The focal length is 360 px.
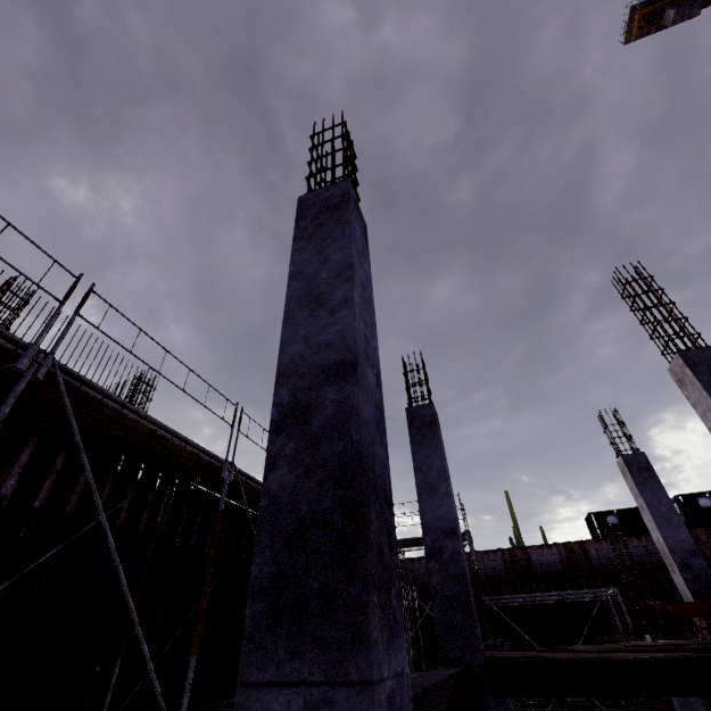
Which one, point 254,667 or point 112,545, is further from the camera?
point 112,545

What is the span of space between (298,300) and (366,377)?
912mm

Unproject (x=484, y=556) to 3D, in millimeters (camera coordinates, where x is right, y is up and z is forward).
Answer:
(10081, -15757, 28735)

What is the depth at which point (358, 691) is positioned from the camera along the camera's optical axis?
55.3 inches

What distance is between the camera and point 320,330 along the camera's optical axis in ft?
8.67

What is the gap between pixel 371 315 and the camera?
3199mm

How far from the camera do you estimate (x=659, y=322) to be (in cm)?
747

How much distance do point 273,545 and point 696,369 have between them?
771 cm

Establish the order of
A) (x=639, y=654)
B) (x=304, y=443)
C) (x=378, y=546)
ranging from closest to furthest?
(x=378, y=546), (x=304, y=443), (x=639, y=654)

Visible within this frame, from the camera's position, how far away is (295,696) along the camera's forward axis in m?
1.46

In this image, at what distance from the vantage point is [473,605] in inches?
222

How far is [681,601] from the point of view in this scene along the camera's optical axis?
21987 millimetres

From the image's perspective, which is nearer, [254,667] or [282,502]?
[254,667]

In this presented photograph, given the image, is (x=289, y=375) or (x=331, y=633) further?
(x=289, y=375)

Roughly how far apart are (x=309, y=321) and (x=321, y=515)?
55.3 inches

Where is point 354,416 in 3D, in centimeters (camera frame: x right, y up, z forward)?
(-1, -35, 212)

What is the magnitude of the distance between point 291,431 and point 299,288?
1309 millimetres

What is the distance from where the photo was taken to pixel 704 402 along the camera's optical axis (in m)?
6.12

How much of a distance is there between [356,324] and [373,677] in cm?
186

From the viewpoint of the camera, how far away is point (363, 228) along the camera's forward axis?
3.99 meters

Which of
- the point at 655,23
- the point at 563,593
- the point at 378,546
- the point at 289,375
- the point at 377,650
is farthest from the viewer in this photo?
the point at 655,23

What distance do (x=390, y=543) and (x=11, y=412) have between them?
20.6ft

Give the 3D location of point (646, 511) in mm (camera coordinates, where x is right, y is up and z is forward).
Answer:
(7541, -4015, 9463)
